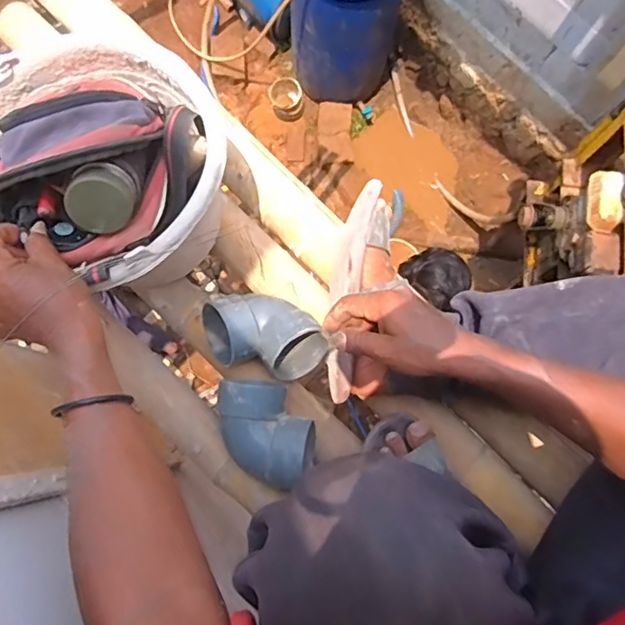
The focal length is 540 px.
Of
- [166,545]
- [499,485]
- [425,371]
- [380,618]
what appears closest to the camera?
[380,618]

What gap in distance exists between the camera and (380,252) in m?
0.606

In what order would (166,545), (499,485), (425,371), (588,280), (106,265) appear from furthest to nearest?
(499,485) > (588,280) > (106,265) > (425,371) > (166,545)

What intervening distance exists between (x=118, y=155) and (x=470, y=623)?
43.2cm

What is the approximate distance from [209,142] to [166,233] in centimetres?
10.1

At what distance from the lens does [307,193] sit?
719 mm

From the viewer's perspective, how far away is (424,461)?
2.031ft

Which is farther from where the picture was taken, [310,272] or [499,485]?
[310,272]

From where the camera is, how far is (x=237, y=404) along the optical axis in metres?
0.597

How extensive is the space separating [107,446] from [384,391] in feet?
1.218

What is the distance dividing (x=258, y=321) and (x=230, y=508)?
0.223m

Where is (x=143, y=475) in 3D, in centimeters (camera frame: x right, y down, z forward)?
(-11.8, 11.3, 37.8)

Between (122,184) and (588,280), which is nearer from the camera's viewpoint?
(122,184)

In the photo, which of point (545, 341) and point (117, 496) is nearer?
point (117, 496)

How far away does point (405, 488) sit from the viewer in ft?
0.875

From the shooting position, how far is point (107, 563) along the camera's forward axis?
1.093ft

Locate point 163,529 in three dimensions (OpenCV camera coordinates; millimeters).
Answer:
(-97, 141, 354)

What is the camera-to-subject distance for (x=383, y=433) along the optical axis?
64.7 centimetres

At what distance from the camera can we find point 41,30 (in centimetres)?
78.6

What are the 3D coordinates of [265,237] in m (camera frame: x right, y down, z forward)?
(-0.063, -0.100, 0.728)

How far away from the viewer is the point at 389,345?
1.506ft

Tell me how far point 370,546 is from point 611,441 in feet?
0.925

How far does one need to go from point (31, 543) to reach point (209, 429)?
257 mm
